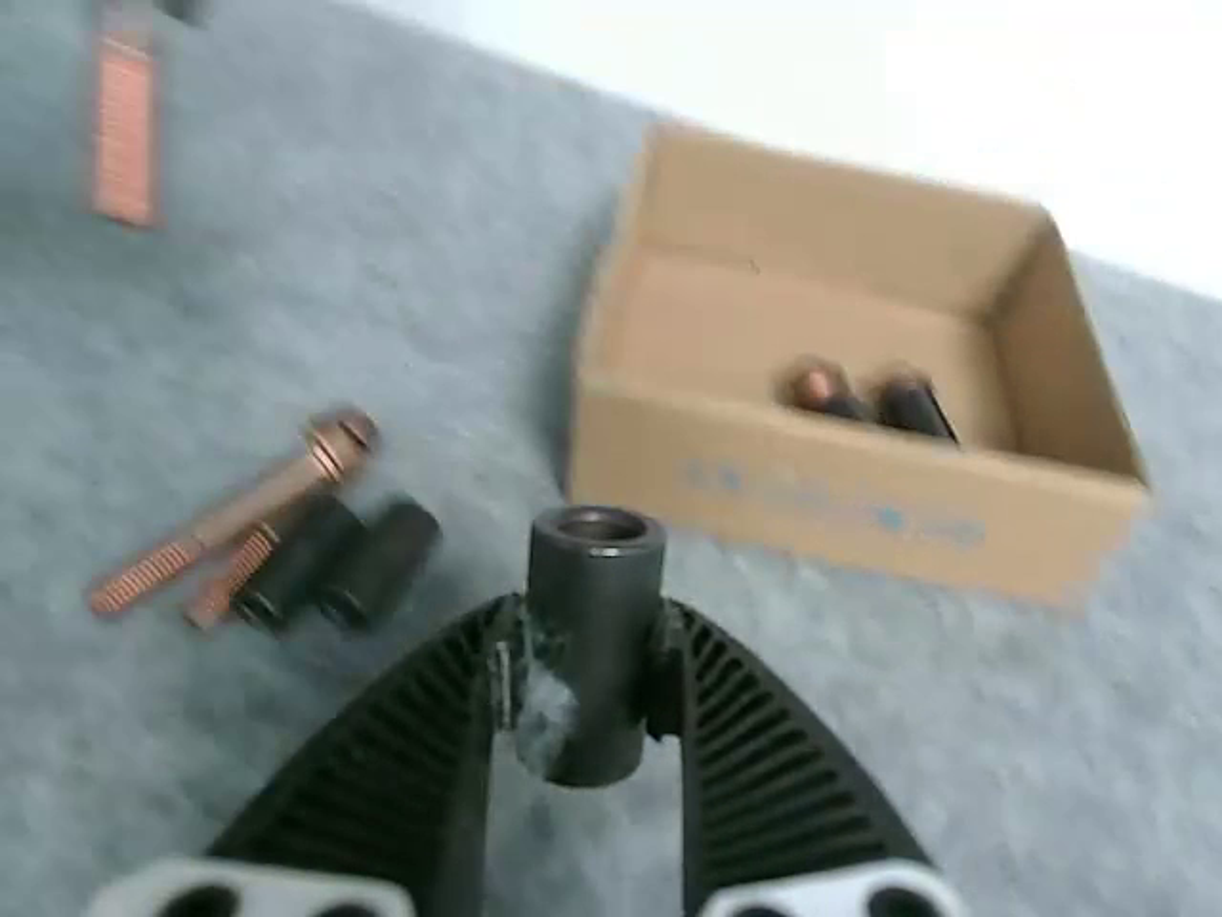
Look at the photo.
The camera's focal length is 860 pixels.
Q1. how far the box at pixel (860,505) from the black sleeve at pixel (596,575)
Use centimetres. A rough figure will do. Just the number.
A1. 14

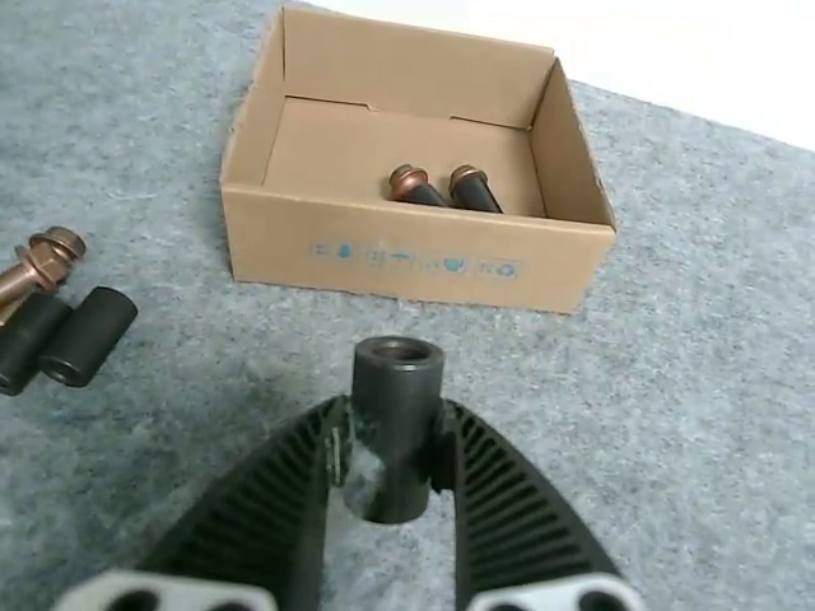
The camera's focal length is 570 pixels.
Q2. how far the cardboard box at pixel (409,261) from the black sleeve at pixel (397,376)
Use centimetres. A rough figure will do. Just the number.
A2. 12

